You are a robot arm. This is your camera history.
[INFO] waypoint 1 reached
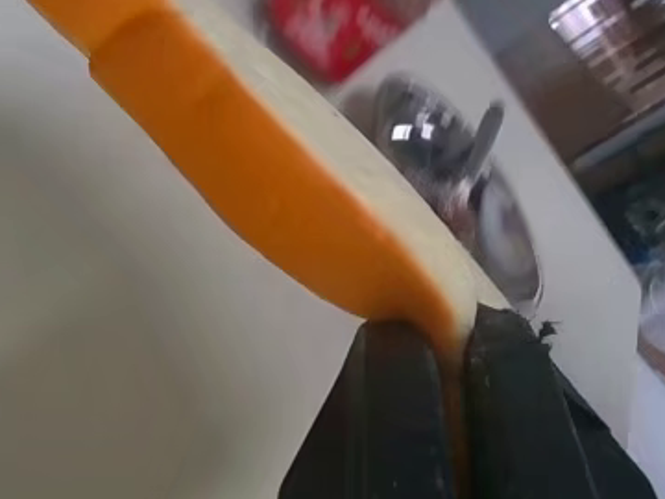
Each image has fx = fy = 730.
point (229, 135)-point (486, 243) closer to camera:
point (229, 135)
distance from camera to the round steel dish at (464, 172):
39.2 cm
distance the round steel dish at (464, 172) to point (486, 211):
2.5 cm
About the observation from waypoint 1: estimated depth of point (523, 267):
39.1 cm
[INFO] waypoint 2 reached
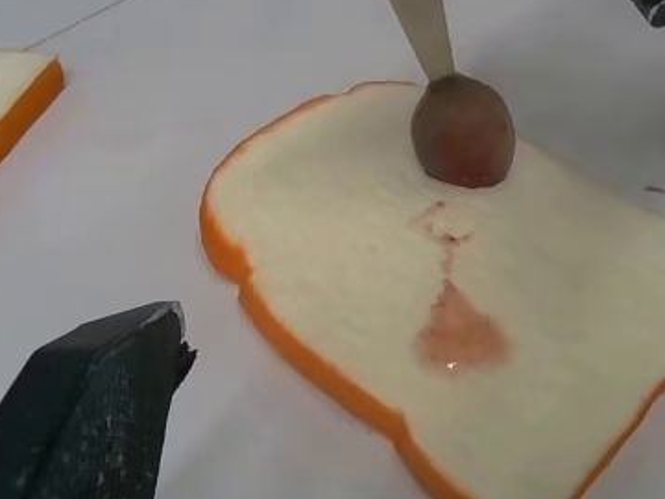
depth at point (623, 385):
16.6 cm
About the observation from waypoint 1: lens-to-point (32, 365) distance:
15.6 cm
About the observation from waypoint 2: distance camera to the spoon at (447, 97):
19.7 cm
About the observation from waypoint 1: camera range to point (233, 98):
8.2 cm
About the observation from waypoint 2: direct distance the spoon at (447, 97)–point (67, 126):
13.5 cm
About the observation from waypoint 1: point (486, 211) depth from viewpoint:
39.6 cm
